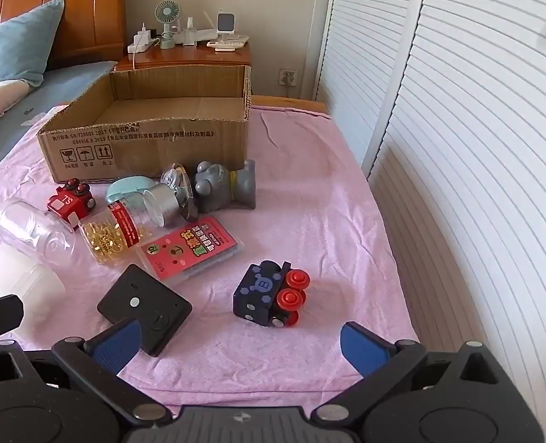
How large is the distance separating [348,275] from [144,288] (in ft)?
0.589

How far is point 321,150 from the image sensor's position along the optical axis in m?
0.435

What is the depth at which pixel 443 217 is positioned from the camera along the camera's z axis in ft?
1.580

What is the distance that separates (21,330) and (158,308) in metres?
0.134

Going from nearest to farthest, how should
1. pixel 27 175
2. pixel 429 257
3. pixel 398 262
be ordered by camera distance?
1. pixel 27 175
2. pixel 429 257
3. pixel 398 262

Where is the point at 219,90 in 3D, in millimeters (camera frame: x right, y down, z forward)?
(-89, -233, 509)

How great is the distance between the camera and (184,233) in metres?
0.281

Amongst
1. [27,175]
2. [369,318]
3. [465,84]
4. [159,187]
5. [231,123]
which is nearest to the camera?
[369,318]

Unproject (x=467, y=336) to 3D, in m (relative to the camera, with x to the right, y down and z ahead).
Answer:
(0.306, 0.166, 0.387)

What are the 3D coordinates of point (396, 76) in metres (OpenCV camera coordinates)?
(0.283, -0.329, 0.607)

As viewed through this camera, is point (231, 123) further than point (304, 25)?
No

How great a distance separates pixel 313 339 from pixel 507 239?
31.2 centimetres

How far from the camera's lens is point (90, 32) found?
90.2cm

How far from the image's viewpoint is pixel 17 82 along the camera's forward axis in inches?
27.25

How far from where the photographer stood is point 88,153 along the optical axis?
0.304 meters

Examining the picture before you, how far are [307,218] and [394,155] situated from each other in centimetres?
42.4

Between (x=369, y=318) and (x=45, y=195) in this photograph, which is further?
(x=45, y=195)

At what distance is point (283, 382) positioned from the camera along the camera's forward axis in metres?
0.201

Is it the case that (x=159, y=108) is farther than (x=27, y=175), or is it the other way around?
(x=159, y=108)

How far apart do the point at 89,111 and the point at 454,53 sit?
605 mm

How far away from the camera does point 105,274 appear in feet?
0.810

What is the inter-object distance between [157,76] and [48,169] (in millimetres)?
247

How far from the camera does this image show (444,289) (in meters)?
0.463
